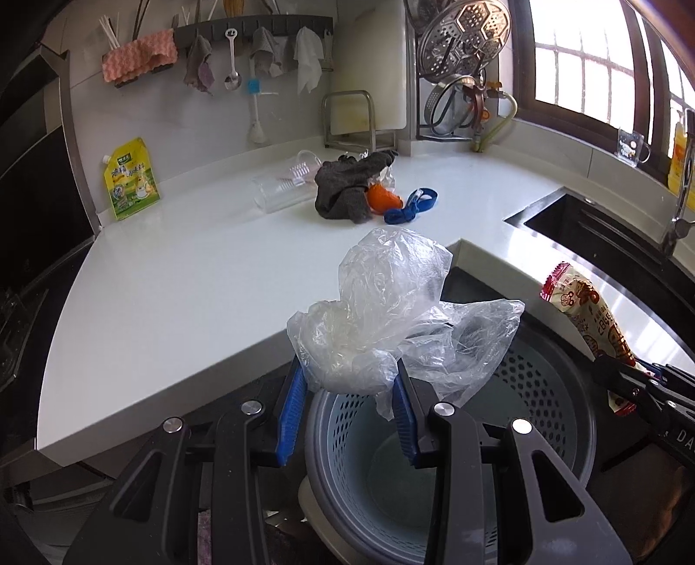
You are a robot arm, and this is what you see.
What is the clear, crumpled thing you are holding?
It is a clear plastic bag.
Checking: how far is the yellow-green pouch seen at column 130, row 178 from the white counter seen at column 183, row 277?
approximately 45.9 cm
distance camera the yellow-green pouch seen at column 130, row 178
approximately 42.4 cm
How far away does point column 153, row 201 sit from the point where this was shot?
approximately 48.0 cm
What's the distance from my viewpoint to point column 314, row 295?
approximately 20.4 cm
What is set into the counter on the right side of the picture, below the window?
It is a dark kitchen sink.
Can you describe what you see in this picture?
Your gripper is holding a clear plastic bag over a grey basket beside a white kitchen counter, with a cloth and other small items on the counter, a sink on the right and utensils hanging on the wall.
